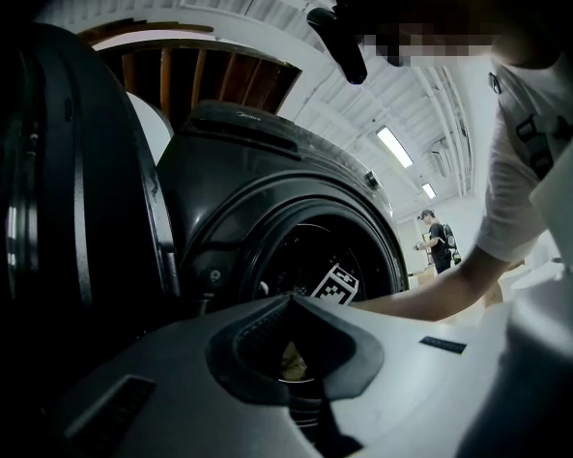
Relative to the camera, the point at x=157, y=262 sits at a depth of 7.1 cm.
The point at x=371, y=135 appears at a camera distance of 179.2 cm.
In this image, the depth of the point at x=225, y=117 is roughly 19.6 cm.
